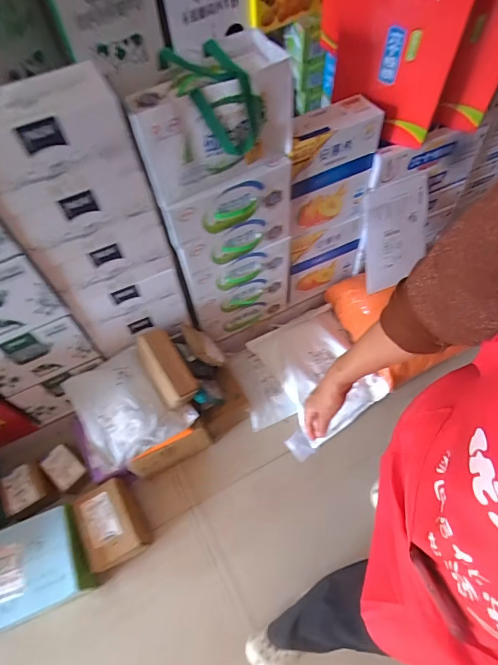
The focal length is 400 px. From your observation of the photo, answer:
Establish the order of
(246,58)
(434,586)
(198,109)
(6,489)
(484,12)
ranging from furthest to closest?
(6,489) > (484,12) > (246,58) > (198,109) > (434,586)

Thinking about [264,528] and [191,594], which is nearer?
[191,594]

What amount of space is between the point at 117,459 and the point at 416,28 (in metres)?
1.291

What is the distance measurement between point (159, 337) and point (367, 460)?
2.501 ft

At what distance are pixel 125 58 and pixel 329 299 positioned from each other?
39.60 inches

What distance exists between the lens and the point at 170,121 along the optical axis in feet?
2.381

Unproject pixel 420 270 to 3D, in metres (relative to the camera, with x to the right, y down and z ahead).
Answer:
(0.170, -0.061, 0.392)

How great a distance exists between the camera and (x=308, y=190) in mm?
1073

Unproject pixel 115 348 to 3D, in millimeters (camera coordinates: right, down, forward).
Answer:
(-391, 46, 1164)

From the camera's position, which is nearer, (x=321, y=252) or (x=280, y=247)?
(x=280, y=247)

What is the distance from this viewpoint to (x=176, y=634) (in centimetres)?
108.5

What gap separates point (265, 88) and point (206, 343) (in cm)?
71.6

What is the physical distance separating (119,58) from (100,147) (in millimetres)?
678

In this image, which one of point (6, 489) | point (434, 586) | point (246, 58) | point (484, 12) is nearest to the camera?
point (434, 586)

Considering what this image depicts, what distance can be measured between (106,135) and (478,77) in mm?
976

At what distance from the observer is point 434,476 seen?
40.3 cm

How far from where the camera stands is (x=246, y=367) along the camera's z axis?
1.403 meters

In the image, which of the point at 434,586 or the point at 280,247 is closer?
the point at 434,586

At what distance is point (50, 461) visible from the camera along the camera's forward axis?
4.007 ft

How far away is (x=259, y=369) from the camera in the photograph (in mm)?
1410

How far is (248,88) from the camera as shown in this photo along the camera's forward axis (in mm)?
756

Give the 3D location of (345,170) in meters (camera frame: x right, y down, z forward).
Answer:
(0.266, -0.446, 1.091)

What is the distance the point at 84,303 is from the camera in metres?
0.985
